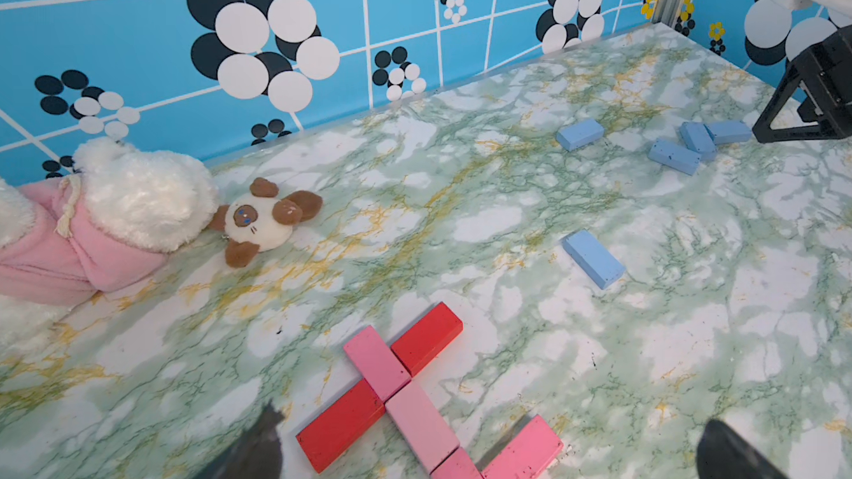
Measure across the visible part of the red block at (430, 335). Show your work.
Actual size ≈ 6.0 cm
Endpoints: (401, 361), (454, 314)
Size in the image = √((454 − 401)² + (361 − 314)²) = 71 px
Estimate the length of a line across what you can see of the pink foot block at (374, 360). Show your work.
Actual size ≈ 5.9 cm
Endpoints: (355, 336), (398, 390)
Size in the image = √((398 − 355)² + (390 − 336)²) = 69 px
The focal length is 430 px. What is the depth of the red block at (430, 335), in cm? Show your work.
Depth = focal length × actual size / size in the image = 430 × 6.0 / 71 = 36.3 cm
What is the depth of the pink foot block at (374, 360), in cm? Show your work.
Depth = focal length × actual size / size in the image = 430 × 5.9 / 69 = 36.8 cm
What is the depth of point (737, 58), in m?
0.82
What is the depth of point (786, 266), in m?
0.46
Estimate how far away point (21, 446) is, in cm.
32.3
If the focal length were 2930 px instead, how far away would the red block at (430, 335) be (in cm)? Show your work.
Depth = focal length × actual size / size in the image = 2930 × 6.0 / 71 = 247.6 cm
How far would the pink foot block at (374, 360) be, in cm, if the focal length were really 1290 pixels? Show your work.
Depth = focal length × actual size / size in the image = 1290 × 5.9 / 69 = 110.3 cm
